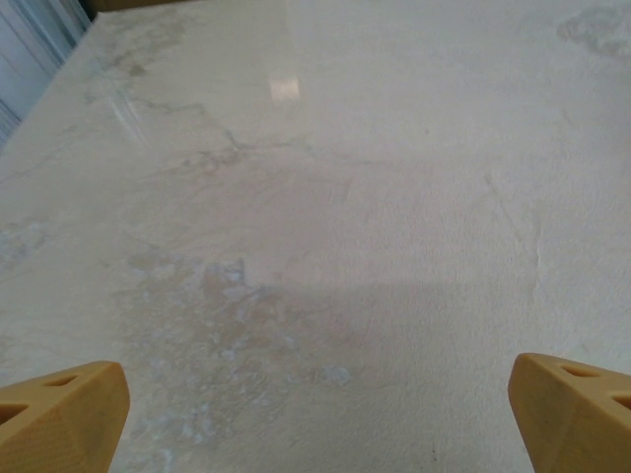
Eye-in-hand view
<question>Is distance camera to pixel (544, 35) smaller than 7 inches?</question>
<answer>no</answer>
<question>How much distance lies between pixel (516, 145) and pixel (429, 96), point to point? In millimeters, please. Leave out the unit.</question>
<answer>72</answer>
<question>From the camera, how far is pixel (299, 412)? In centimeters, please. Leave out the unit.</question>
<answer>16.6</answer>
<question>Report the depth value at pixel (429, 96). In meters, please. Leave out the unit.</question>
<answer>0.275</answer>
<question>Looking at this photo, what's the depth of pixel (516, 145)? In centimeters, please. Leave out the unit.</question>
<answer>23.6</answer>
